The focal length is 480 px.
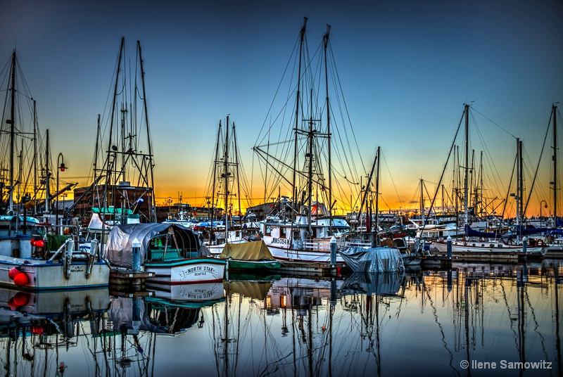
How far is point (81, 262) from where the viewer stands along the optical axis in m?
24.2

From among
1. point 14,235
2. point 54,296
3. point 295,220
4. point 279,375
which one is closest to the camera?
point 279,375

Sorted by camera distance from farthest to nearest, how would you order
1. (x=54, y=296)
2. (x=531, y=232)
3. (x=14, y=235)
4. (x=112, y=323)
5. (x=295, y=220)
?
1. (x=531, y=232)
2. (x=295, y=220)
3. (x=14, y=235)
4. (x=54, y=296)
5. (x=112, y=323)

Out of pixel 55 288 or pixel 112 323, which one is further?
pixel 55 288

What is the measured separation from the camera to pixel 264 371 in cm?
1124

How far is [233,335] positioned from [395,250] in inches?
835

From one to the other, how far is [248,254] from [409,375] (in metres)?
25.9

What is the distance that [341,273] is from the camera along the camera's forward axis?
3519 cm

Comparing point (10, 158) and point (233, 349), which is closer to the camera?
point (233, 349)

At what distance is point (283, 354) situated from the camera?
12672mm

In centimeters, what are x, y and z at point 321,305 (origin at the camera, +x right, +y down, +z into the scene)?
(174, 503, 2052)

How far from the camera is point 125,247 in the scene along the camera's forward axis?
27875mm

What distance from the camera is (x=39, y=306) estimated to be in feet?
62.8

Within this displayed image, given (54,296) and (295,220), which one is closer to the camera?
(54,296)

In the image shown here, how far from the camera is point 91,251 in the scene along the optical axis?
24031 mm

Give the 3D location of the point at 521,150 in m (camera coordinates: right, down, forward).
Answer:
(29.92, -4.79, 59.72)

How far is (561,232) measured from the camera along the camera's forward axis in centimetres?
6431

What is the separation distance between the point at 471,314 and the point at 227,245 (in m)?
22.6

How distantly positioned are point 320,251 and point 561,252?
36.0 meters

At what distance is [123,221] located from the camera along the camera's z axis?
33.4 metres

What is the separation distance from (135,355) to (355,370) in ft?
18.5

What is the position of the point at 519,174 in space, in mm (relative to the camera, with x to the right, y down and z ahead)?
(29554, -1703, 59344)

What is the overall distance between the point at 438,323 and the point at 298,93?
2561 cm
